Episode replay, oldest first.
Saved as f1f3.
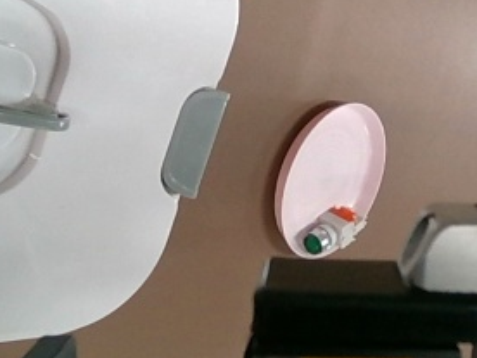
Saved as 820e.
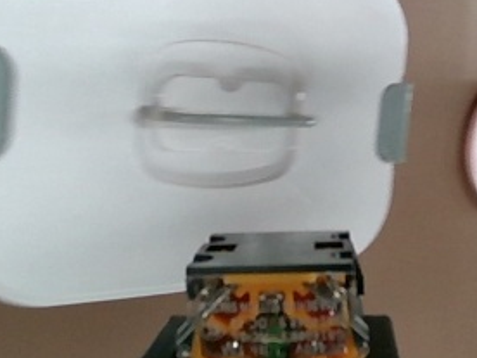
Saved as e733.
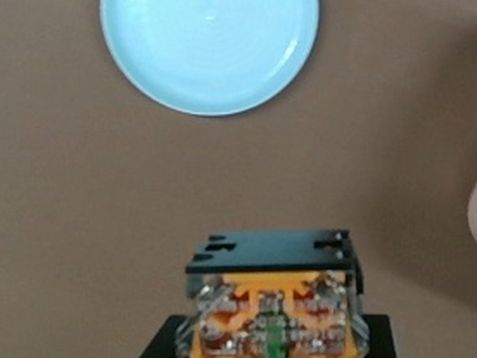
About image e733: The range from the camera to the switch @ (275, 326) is 0.137 m.
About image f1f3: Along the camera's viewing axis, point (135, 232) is 0.383 m out.
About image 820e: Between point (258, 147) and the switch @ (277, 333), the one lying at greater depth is point (258, 147).
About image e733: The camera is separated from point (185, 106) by 0.600 m.
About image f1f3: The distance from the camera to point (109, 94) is 0.338 m.
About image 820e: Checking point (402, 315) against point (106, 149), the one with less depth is point (106, 149).
